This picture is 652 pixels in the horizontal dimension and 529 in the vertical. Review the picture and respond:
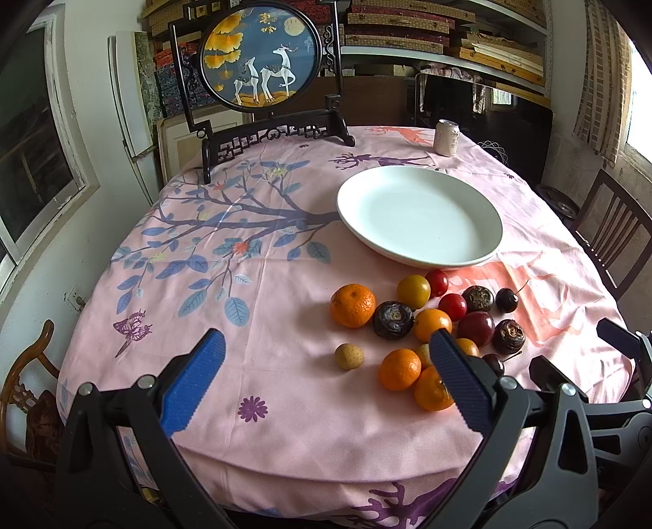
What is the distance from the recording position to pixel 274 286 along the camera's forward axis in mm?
285

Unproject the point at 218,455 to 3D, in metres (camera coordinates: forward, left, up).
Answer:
(0.146, 0.090, -0.165)

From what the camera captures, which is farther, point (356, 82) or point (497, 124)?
point (497, 124)

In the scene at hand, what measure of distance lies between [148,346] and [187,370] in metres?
0.22

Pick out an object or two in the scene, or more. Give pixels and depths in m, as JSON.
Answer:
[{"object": "large empty white plate", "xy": [419, 216], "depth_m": 0.361}, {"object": "black stand", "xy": [260, 57], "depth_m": 0.427}]

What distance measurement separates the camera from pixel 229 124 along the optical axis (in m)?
1.15

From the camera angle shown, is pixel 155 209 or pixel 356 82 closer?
pixel 155 209

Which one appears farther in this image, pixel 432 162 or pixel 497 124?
pixel 497 124

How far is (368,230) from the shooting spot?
1.110 ft

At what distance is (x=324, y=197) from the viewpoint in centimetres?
41.3

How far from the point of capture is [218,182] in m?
0.50

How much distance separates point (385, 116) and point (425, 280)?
1190 mm

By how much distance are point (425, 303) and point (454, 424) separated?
0.13m

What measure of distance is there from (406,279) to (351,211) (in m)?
0.15

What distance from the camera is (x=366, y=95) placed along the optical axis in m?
1.07

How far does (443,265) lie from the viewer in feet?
0.82

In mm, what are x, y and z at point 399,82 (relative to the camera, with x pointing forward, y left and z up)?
(1007, -373, 895)

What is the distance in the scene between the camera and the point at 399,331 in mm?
220
